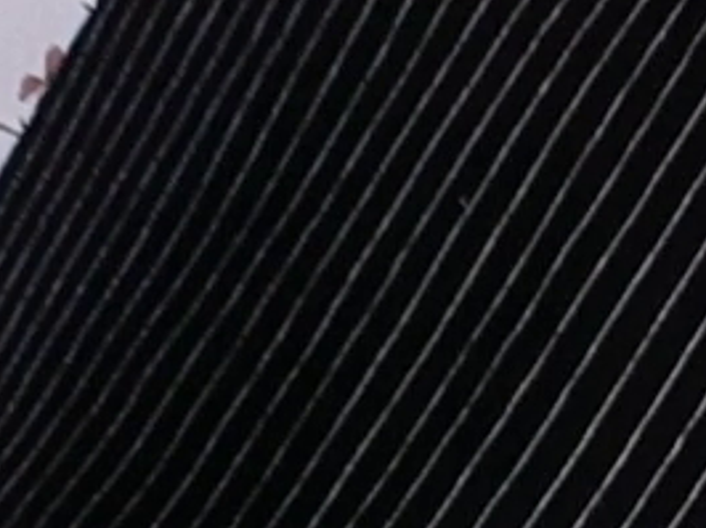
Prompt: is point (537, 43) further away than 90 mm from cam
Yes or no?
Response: Yes

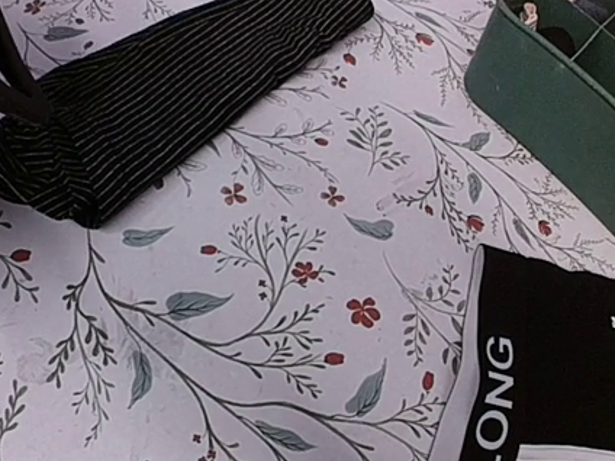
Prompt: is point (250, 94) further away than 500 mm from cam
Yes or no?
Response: No

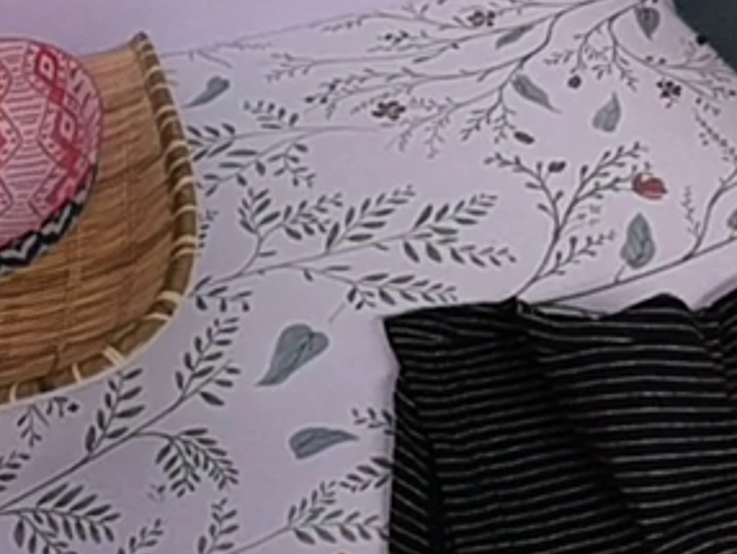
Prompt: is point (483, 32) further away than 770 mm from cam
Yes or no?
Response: No

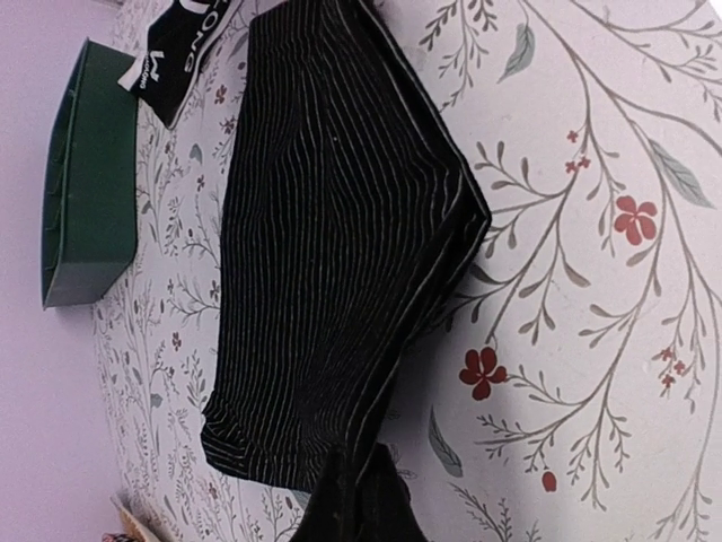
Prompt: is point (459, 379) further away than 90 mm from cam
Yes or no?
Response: Yes

